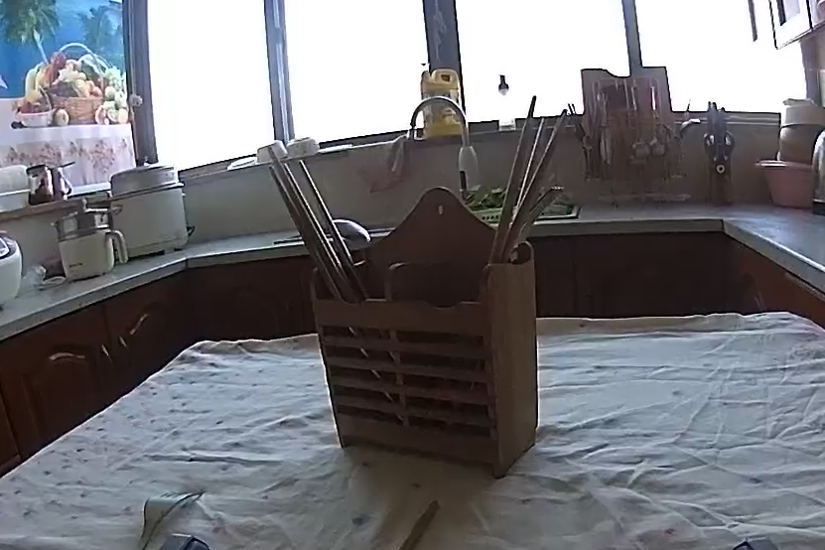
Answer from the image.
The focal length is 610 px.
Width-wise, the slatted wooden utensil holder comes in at 157 mm.
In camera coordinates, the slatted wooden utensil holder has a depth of 408 mm.
